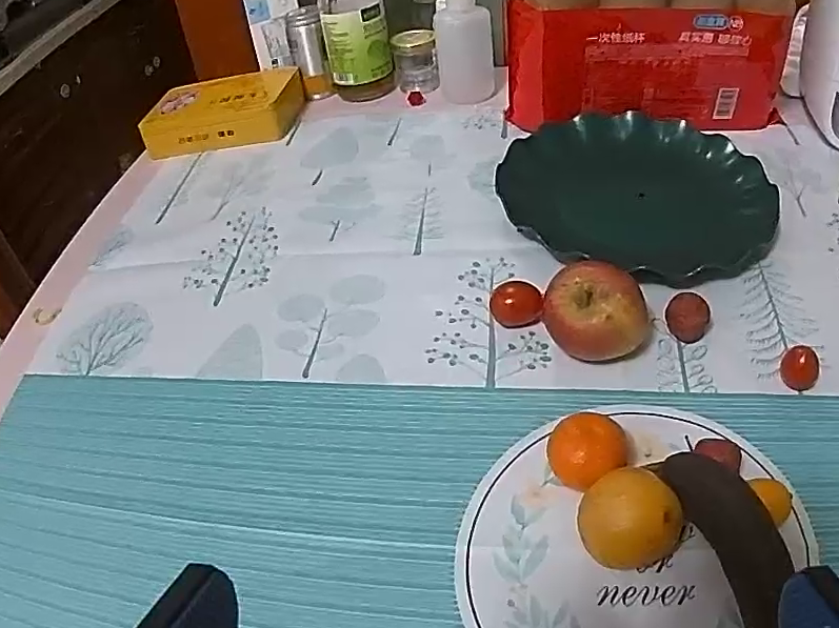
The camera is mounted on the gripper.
Question: Relative to the cherry tomato at <518, 304>, tell me if the dark green dish at <664, 199> is right or left in the image.
Answer: right

Question: The camera is staying still. Which way should the red apple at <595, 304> move so it's centred from side to side in the photo?
Answer: left

Question: Is a gripper opening of 1.1 inches too small to fit around the red apple? True or false?
Answer: True.

Question: From the dark green dish at <664, 199>, which vertical direction in the image leads to the cherry tomato at <518, 304>? Say up or down.
Answer: down

Question: in the picture, is the red apple down or up relative to the dark green dish at <664, 199>?
Answer: down

